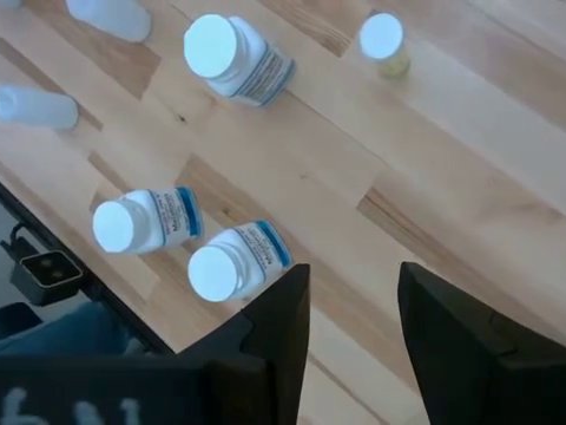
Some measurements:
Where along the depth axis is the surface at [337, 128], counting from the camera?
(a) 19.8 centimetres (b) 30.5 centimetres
b
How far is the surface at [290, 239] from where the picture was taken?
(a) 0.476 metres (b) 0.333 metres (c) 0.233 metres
b
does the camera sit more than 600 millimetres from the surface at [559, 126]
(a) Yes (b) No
b
